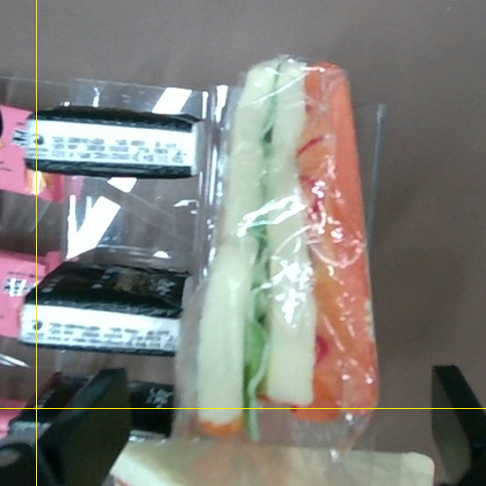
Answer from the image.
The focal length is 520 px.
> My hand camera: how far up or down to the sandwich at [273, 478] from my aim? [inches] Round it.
down by 3 inches
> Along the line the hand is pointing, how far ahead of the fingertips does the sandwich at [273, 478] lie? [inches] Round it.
2 inches
